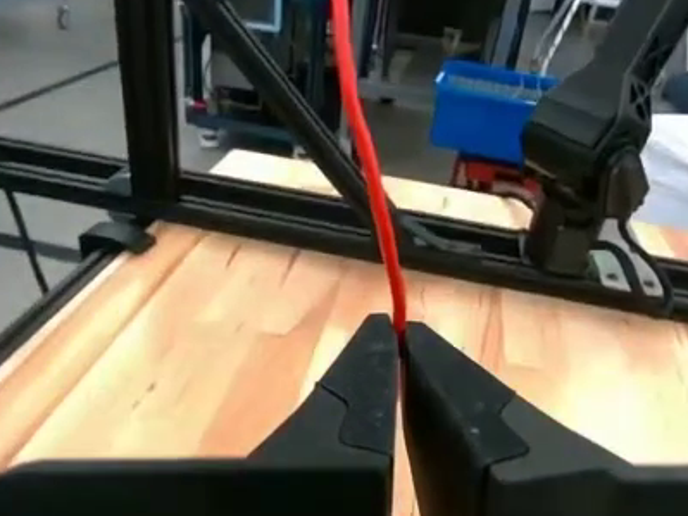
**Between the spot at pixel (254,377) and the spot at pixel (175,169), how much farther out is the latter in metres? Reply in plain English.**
The depth gap between the spot at pixel (254,377) and the farther spot at pixel (175,169) is 0.134 m.

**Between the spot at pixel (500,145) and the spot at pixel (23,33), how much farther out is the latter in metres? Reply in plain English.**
The depth gap between the spot at pixel (500,145) and the farther spot at pixel (23,33) is 1.967 m.

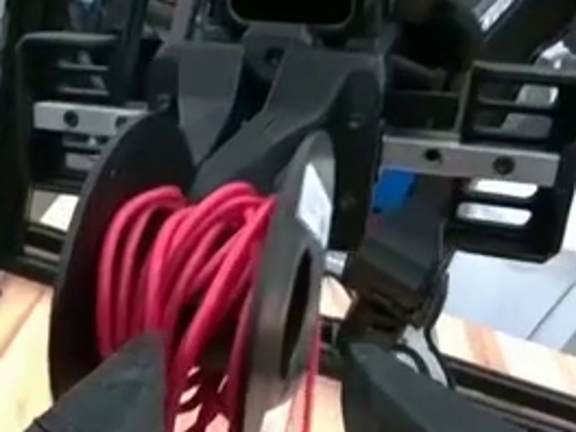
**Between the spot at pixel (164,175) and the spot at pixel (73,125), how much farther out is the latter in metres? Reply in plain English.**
The depth gap between the spot at pixel (164,175) and the farther spot at pixel (73,125) is 0.091 m.

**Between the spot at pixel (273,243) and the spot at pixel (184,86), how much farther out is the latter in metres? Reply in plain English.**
The depth gap between the spot at pixel (273,243) and the farther spot at pixel (184,86) is 0.082 m.

